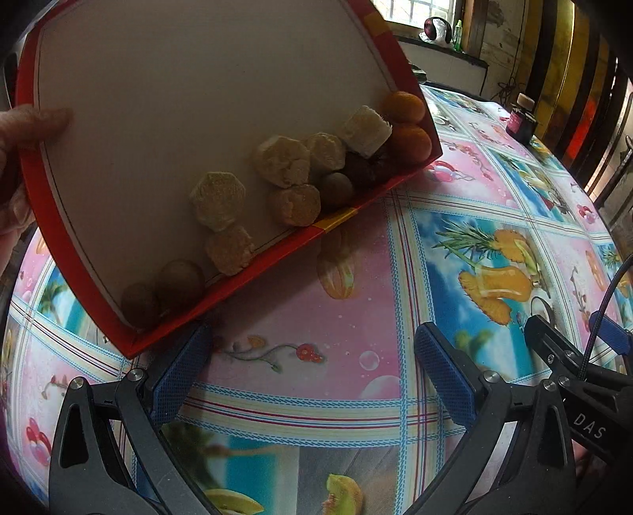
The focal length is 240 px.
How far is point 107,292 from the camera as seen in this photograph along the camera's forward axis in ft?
0.282

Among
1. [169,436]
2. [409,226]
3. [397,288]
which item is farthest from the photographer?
[409,226]

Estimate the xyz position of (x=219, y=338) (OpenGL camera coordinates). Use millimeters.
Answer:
(-47, -40, -112)

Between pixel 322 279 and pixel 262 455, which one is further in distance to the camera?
pixel 322 279

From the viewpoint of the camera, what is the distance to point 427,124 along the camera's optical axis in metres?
0.164

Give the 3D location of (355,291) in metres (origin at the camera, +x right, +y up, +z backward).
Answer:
(0.022, -0.017, -0.127)

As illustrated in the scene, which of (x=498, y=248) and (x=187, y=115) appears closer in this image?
(x=187, y=115)

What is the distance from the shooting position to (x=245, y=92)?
104mm

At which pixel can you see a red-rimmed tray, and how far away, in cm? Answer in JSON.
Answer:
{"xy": [277, 242], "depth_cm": 12.9}

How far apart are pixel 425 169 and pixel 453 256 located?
9.5 cm

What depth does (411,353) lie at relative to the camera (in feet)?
0.350

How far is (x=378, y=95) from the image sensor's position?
0.149 metres

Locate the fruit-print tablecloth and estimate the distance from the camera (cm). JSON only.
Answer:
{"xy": [356, 309], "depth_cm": 12.1}

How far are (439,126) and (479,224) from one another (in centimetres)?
19.0

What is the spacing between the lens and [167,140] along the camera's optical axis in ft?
0.293

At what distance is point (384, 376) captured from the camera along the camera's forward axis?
0.101 metres

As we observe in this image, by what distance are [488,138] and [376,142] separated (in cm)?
28.9

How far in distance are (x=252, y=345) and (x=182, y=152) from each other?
0.099 meters

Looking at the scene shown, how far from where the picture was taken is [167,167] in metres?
0.094
